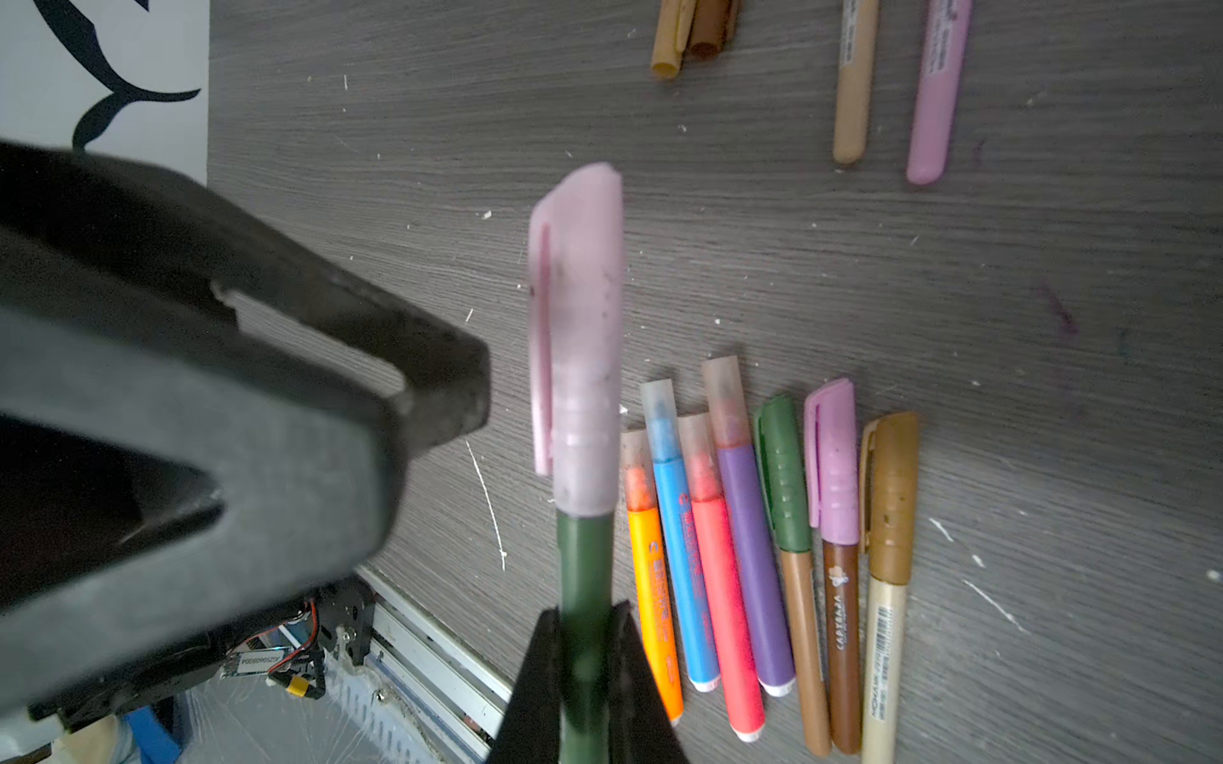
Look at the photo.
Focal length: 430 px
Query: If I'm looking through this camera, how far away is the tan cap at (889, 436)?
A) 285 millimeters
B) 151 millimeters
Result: B) 151 millimeters
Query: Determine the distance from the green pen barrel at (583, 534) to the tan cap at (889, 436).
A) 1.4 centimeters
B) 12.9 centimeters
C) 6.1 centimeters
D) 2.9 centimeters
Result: B) 12.9 centimeters
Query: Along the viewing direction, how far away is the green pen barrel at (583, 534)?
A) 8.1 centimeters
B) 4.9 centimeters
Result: A) 8.1 centimeters
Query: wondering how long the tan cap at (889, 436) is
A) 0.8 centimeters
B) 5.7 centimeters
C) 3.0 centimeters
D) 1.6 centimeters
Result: B) 5.7 centimeters
